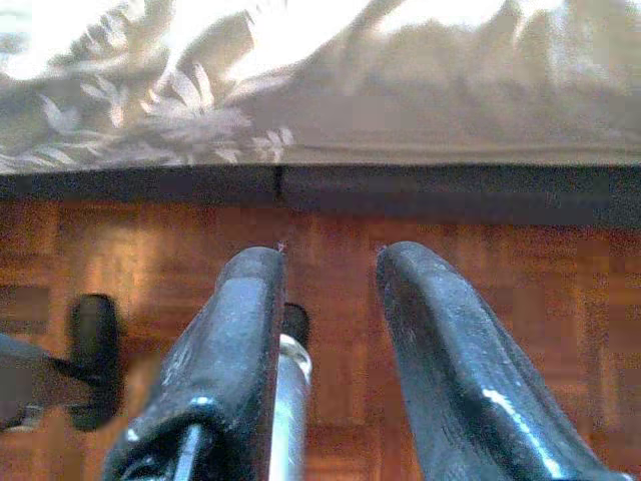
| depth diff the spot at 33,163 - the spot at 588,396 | -274 millimeters |
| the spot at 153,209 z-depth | 688 millimeters |
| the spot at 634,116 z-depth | 355 millimeters |
